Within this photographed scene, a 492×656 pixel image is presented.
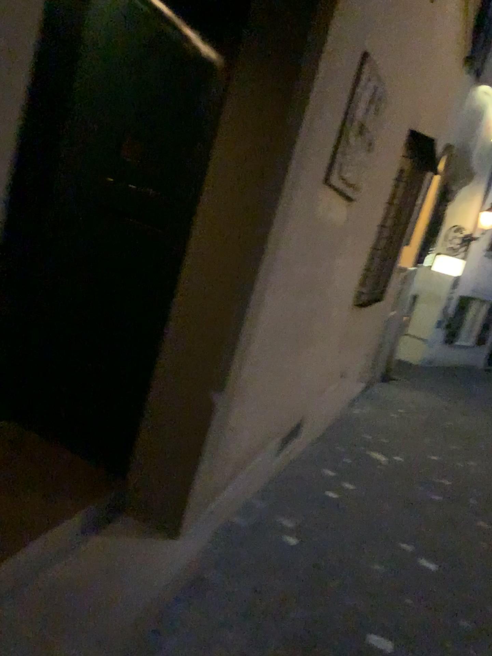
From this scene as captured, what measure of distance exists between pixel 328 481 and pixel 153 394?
2.54 metres

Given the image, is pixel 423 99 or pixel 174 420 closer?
pixel 174 420

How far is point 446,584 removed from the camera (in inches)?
127

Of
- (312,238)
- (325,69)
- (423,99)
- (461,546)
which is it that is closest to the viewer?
(325,69)

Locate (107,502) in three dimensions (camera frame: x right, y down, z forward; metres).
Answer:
(-0.58, 0.76, 2.29)

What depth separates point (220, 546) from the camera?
8.72 feet

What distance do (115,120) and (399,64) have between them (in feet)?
7.56

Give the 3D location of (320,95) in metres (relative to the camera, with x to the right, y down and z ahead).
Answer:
(0.30, -0.90, 2.18)

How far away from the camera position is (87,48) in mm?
2154

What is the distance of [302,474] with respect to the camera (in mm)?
4250

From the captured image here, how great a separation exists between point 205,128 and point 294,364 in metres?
2.03

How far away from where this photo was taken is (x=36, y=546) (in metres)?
1.96

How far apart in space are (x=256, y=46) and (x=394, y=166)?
3.12 meters

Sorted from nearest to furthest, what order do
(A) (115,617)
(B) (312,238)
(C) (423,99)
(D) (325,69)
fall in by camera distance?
(A) (115,617) → (D) (325,69) → (B) (312,238) → (C) (423,99)

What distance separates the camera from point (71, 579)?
1.86 meters

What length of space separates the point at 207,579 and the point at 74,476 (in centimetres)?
72

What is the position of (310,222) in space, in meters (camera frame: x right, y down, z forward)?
(0.33, -0.49, 2.74)

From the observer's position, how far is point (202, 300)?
2088mm

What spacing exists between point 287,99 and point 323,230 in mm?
1192

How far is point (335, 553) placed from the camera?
3.07 m

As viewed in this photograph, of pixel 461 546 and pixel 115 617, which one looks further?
pixel 461 546

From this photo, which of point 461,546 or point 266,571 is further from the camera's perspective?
point 461,546

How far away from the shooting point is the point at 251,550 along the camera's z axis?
107 inches
